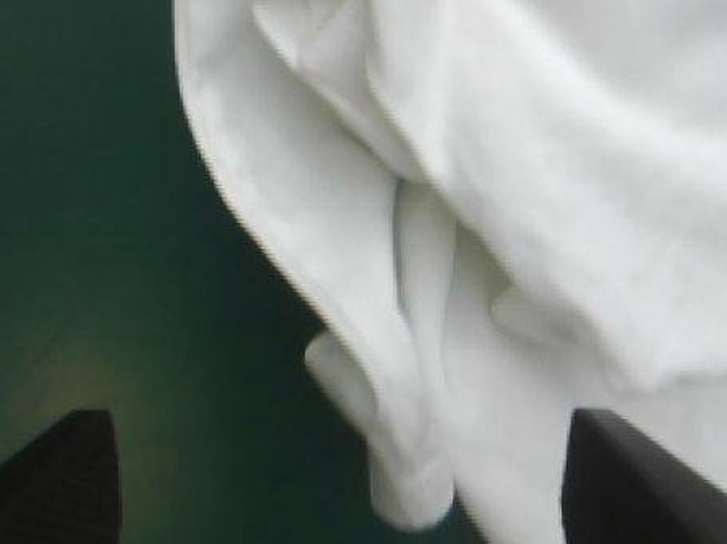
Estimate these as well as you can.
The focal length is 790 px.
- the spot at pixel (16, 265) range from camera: 238 millimetres
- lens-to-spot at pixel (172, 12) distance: 229 millimetres
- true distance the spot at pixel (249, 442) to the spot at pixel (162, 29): 127 millimetres
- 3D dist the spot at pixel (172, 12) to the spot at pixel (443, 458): 156 millimetres
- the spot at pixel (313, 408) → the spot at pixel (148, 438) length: 52 millimetres
